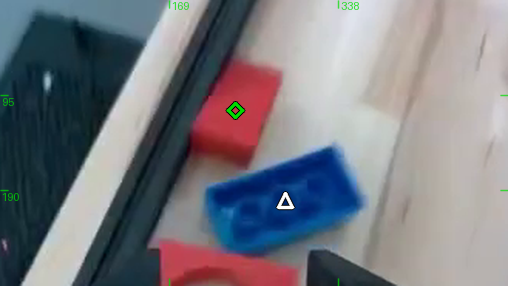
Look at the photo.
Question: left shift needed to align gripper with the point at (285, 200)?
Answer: nope

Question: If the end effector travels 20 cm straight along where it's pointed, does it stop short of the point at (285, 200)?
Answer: nope

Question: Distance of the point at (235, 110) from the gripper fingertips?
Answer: 14.2 cm.

